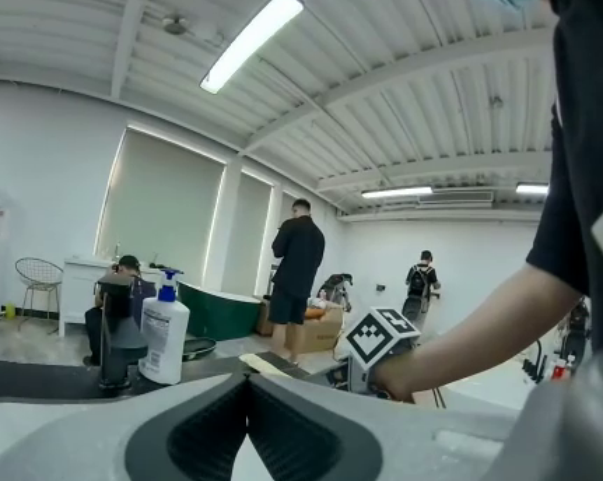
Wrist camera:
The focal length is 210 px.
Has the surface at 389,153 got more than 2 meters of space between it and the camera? yep
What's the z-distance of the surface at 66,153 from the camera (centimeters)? Somewhere near 144.1 centimeters.
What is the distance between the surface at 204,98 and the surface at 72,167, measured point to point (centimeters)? That's roughly 182.6 centimeters.
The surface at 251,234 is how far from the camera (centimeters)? Its depth is about 356.6 centimeters.
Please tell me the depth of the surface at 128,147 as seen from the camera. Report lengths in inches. The depth is 82.2 inches.
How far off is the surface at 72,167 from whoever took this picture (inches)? 59.3 inches from the camera.
